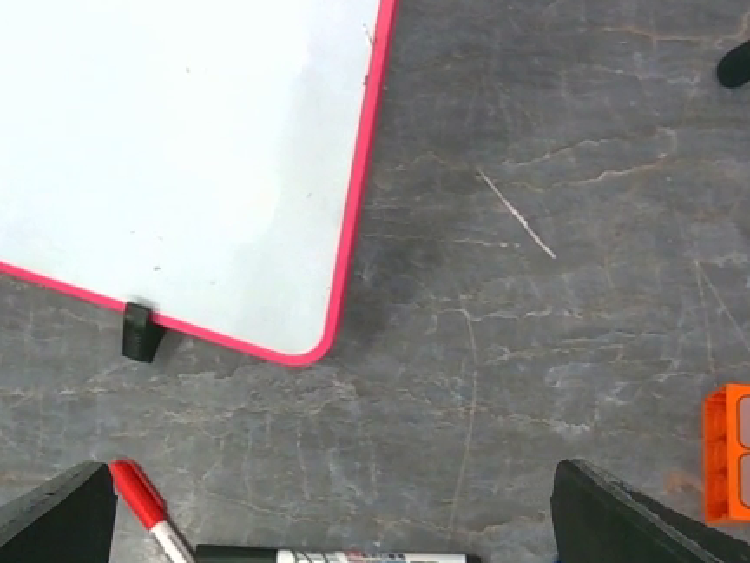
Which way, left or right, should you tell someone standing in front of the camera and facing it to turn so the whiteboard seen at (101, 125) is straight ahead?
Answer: Right.
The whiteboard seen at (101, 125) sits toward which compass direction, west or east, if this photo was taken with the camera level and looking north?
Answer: West.
